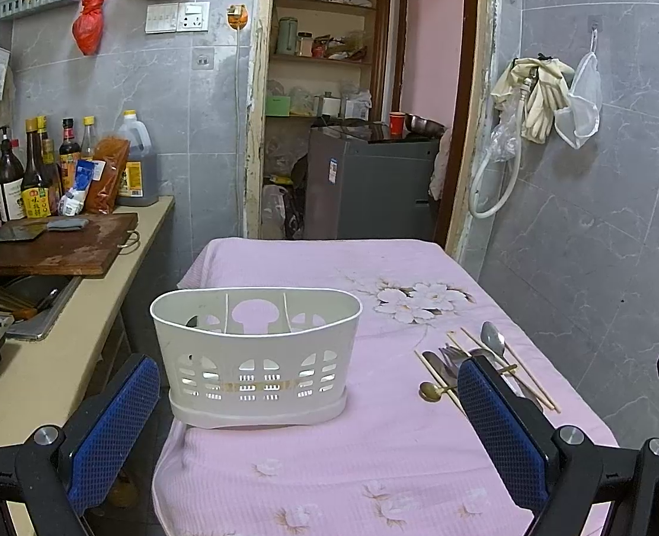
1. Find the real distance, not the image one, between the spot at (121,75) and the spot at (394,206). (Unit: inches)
46.0 in.
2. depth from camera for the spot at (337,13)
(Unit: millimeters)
1944 mm.
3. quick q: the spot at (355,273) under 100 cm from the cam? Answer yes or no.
Yes.
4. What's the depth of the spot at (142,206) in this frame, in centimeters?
85.0 cm.
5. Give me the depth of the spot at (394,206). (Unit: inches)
60.6 in.
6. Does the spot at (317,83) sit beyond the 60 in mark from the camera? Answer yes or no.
Yes.
